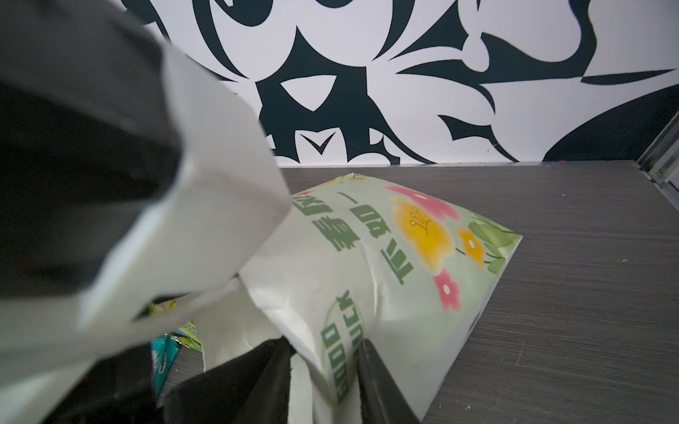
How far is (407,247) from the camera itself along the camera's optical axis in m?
0.136

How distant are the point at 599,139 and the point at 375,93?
395 millimetres

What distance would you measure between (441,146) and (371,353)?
496 mm

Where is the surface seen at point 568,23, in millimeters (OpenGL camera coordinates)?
(342, 251, -333)

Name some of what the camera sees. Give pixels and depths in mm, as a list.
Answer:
- teal packet (165, 355): 313 mm

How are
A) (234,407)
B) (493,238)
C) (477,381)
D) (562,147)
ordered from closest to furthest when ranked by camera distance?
(234,407), (493,238), (477,381), (562,147)

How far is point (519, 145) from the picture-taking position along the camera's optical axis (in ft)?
1.476

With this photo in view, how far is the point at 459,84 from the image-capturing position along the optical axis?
41.2 cm

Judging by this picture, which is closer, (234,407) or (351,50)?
(234,407)

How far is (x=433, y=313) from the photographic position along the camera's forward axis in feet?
0.427

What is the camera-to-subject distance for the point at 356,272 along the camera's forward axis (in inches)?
4.19

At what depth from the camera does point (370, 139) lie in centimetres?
51.6

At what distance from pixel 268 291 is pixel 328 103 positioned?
46.8cm

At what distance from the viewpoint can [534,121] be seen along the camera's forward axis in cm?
41.9

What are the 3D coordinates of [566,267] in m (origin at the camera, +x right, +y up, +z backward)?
(0.311, -0.064, -0.305)

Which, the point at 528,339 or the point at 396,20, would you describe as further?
the point at 396,20

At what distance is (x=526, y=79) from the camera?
385mm

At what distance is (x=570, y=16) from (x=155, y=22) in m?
0.689
